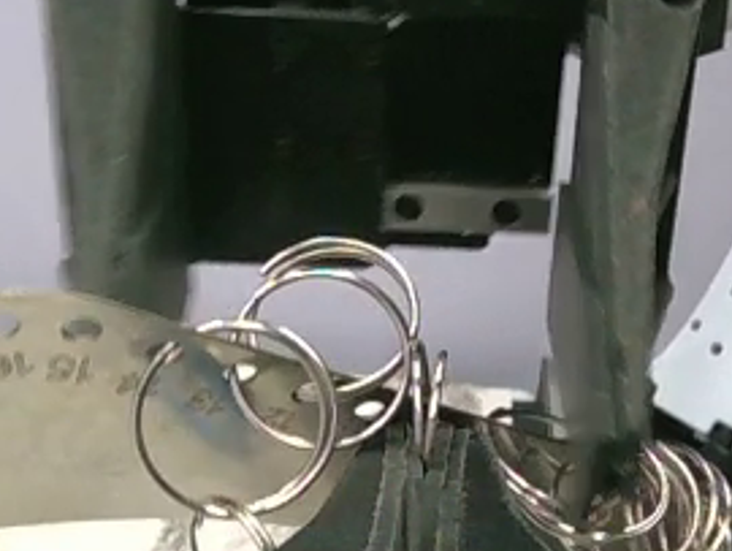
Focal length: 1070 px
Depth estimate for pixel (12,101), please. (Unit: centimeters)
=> about 78.1 cm
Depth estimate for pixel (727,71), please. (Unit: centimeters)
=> about 72.4 cm
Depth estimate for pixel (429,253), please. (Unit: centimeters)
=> about 79.9 cm
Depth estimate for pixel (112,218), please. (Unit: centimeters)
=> about 17.6 cm
